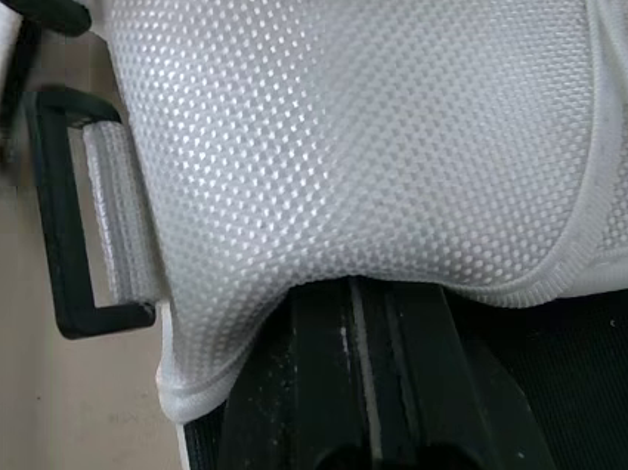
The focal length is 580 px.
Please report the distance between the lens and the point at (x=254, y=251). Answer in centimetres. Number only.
6.8
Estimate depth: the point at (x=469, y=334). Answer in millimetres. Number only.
72
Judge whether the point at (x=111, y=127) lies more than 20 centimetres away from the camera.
No
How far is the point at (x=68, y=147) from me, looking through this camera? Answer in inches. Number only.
2.9
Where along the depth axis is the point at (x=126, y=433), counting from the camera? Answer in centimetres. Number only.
10.0
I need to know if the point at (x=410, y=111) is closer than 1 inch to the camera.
No
